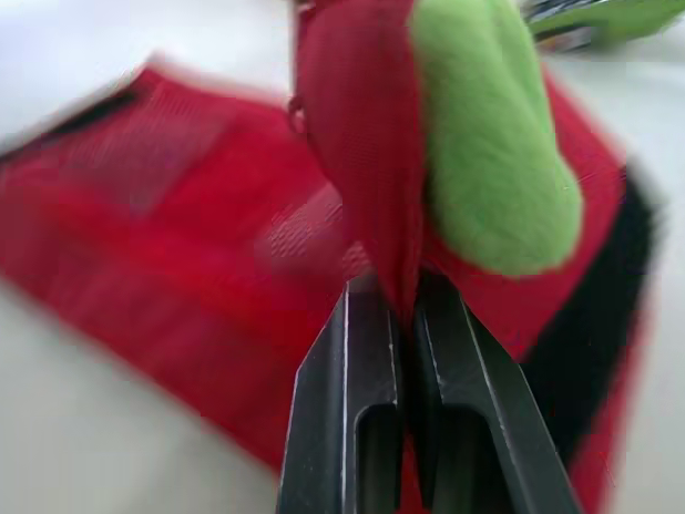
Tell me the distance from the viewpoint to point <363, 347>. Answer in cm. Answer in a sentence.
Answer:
In this image, the depth of point <363, 347> is roughly 6.3 centimetres.
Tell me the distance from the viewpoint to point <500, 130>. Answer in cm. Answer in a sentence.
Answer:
In this image, the depth of point <500, 130> is roughly 7.0 centimetres.
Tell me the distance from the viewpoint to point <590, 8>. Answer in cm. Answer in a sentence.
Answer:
In this image, the depth of point <590, 8> is roughly 35.8 centimetres.
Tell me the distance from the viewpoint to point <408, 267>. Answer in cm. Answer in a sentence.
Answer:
In this image, the depth of point <408, 267> is roughly 6.9 centimetres.
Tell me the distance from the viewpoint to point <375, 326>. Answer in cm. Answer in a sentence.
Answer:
In this image, the depth of point <375, 326> is roughly 6.6 centimetres.
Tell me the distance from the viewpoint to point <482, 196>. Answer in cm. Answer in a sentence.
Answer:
In this image, the depth of point <482, 196> is roughly 7.1 centimetres.
